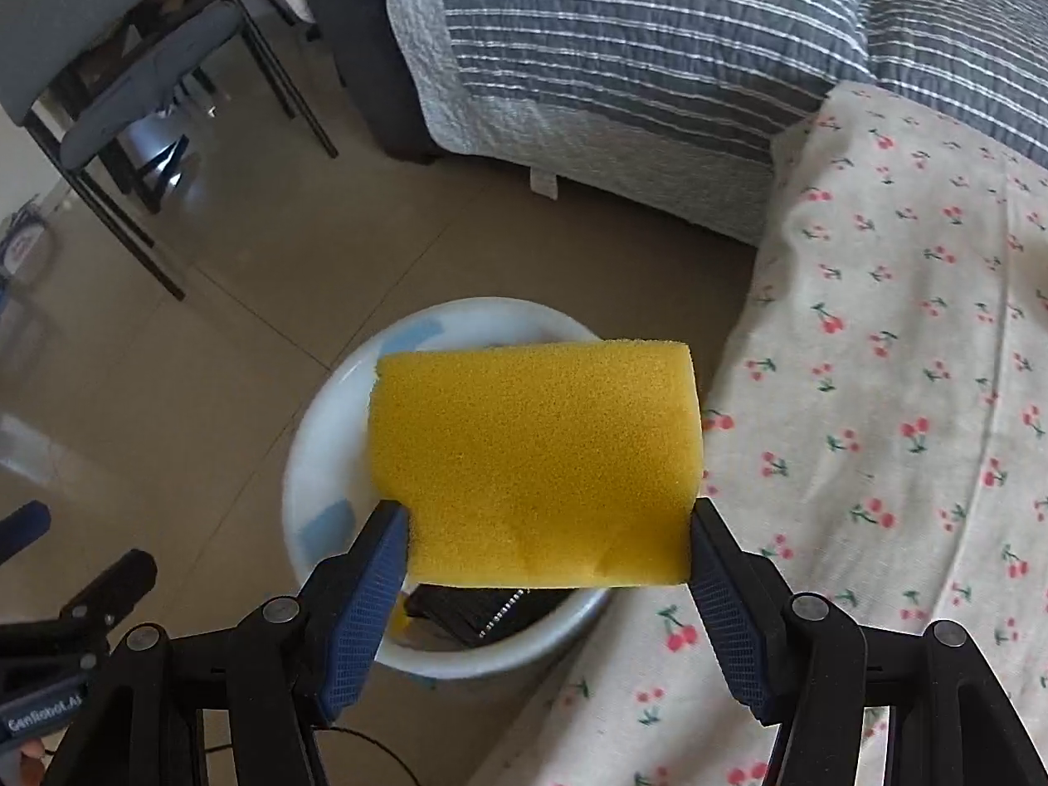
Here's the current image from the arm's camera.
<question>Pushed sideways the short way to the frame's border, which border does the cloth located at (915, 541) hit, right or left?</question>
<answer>right</answer>
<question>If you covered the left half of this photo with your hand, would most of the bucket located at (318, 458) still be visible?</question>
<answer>no</answer>
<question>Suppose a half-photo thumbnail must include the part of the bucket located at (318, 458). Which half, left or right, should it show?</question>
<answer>left</answer>
